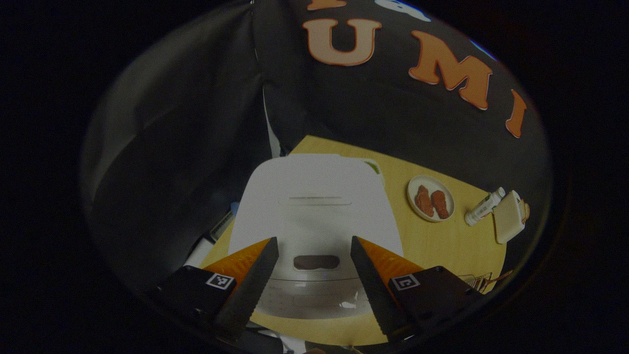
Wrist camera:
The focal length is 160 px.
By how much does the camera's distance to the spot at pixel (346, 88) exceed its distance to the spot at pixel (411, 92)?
13.6 cm
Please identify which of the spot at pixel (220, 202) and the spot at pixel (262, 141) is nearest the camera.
the spot at pixel (220, 202)
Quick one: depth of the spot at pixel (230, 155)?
74.7 cm
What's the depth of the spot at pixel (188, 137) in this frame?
46.2 cm
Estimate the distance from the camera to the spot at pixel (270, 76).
63.8 cm
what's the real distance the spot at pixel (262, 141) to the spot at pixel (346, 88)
64.1 cm
